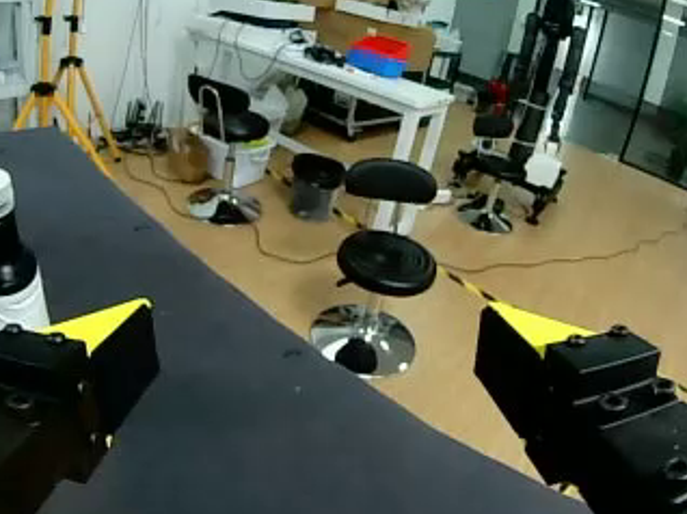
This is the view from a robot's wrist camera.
Please give distance of the surface at <262, 210> from the surface at <493, 422>.
Measured in 3D, the distance from the surface at <262, 210> to the surface at <493, 422> is 1.41 metres.
Where in the image do you see the bottle, and how far from the camera (in metres)?
<3, 271>, 0.26 metres
What's the distance from my viewpoint to the surface at <286, 320>?
Measured from the camera, the surface at <286, 320> is 1.59 metres away.
